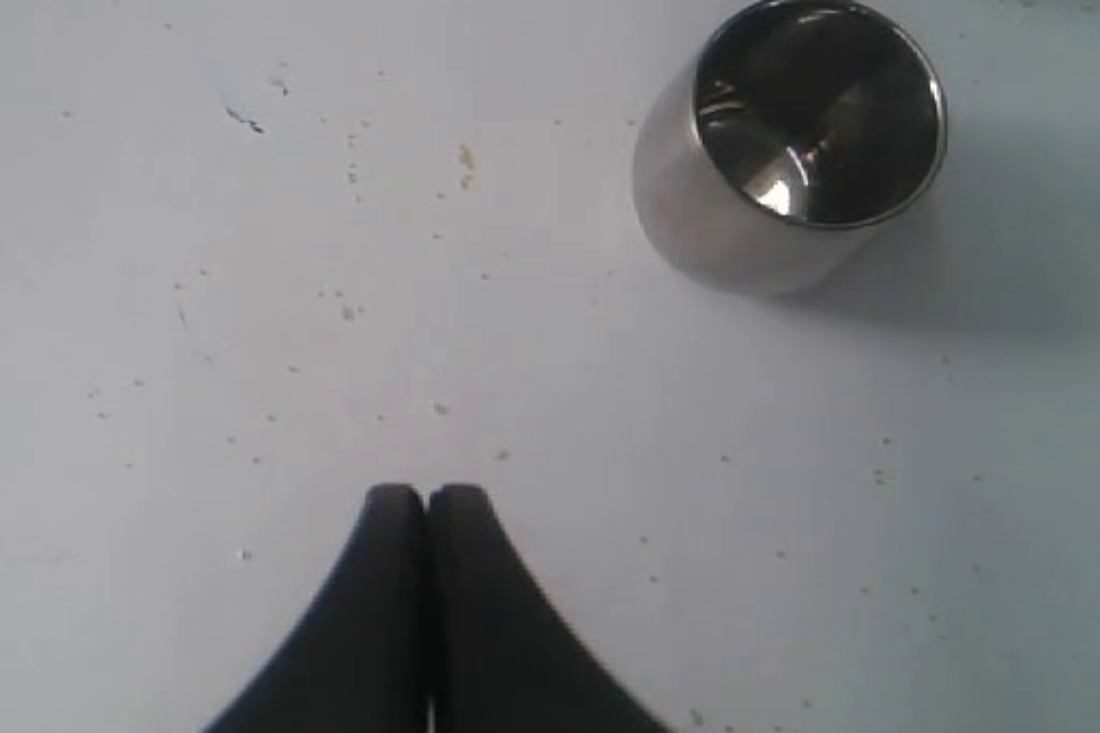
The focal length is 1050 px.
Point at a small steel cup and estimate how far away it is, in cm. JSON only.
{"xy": [795, 136], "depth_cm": 33.2}
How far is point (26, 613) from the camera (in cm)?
29.9
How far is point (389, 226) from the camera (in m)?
0.337
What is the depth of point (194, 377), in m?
0.321
